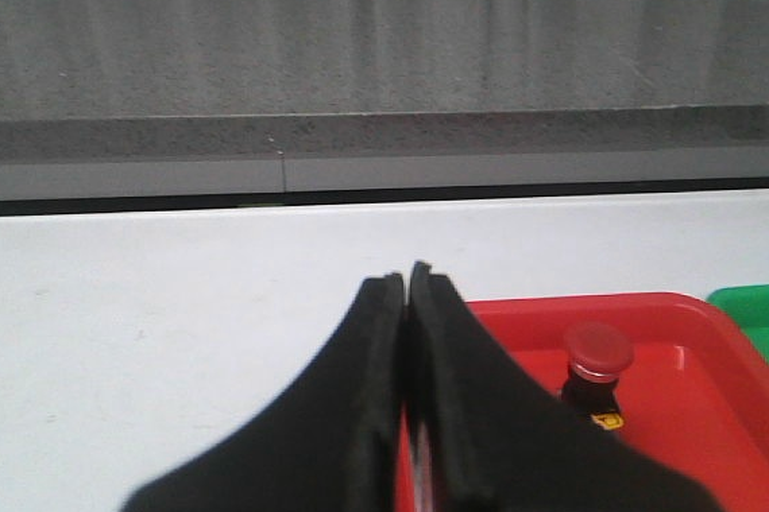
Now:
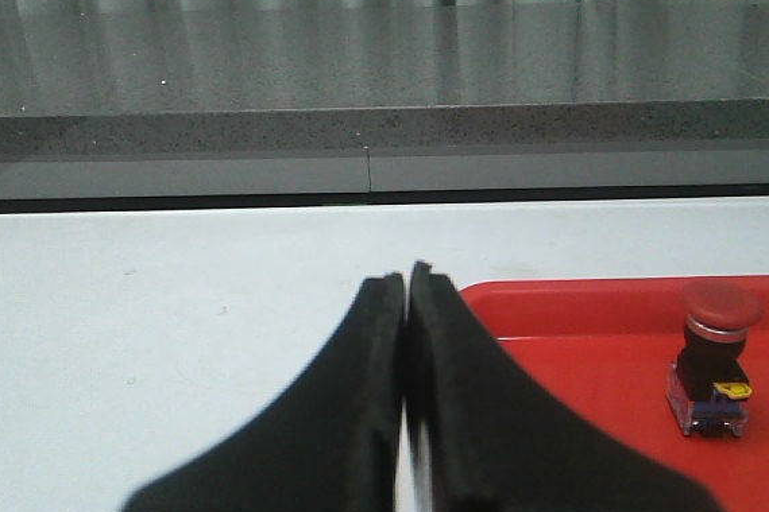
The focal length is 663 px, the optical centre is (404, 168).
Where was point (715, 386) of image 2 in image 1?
[592, 417]
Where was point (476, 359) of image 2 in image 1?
on the gripper
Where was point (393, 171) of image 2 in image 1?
[307, 174]
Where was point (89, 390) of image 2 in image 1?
[7, 432]
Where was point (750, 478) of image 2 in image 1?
hidden
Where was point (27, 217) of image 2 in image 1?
out of view
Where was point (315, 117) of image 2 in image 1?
[226, 124]
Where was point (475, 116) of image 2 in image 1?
[388, 123]
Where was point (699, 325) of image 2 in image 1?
[580, 367]
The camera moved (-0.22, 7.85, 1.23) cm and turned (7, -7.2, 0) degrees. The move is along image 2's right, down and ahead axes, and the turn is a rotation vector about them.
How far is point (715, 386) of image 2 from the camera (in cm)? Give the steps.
In image 1: (592, 417)
Lens distortion: small
Without the rotation = (592, 417) rotated by (-7, 7.2, 0) degrees = (700, 529)
Shift in y = 529 - 386 = 143 px
Pixels from centre = 529 - 168 = 361 px
Depth = (focal length · move down - pixels from centre · move ahead) / shift = (663 · 7.85 - 361 · 1.23) / 143 = (5204.55 - 444.03) / 143 = 4760.52 / 143 = 33.3 cm
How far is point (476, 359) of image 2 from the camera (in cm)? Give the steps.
In image 1: it moves with the camera, so can't triangulate
Estimated depth ≈ 8.2 cm
